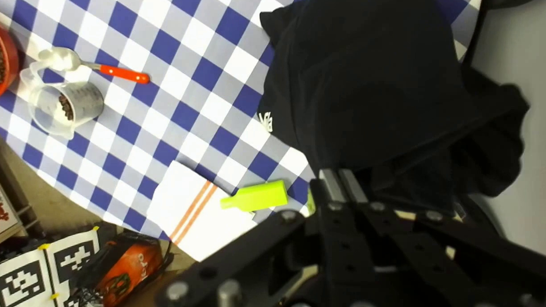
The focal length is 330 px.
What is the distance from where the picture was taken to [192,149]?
1.938 ft

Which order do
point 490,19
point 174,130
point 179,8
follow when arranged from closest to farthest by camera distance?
point 490,19
point 179,8
point 174,130

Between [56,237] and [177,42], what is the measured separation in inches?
59.93

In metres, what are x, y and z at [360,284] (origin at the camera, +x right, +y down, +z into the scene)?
(0.022, 0.033, 0.082)

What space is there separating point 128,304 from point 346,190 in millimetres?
1605

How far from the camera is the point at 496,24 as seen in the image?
0.430 m

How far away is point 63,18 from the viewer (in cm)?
55.3

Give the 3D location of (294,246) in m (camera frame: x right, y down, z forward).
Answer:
(0.008, 0.034, 0.119)

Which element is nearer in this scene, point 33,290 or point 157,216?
point 157,216

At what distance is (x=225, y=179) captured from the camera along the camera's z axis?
0.599 meters

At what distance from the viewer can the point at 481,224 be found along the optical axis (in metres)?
0.500

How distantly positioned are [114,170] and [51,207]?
1.321 meters

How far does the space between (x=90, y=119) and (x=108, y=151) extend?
8.0cm

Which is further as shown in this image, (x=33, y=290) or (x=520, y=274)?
(x=33, y=290)

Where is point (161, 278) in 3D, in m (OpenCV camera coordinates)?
(-0.542, 0.607, 1.590)

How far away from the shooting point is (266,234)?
110 mm

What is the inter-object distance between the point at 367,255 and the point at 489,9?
47.4cm

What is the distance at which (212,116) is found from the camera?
1.837 ft

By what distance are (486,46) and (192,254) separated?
0.592 metres

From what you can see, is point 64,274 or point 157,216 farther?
point 64,274

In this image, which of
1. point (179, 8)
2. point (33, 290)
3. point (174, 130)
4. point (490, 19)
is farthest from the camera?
point (33, 290)

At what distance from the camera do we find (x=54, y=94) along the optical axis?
0.558 metres

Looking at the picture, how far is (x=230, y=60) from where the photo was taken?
52.1 cm
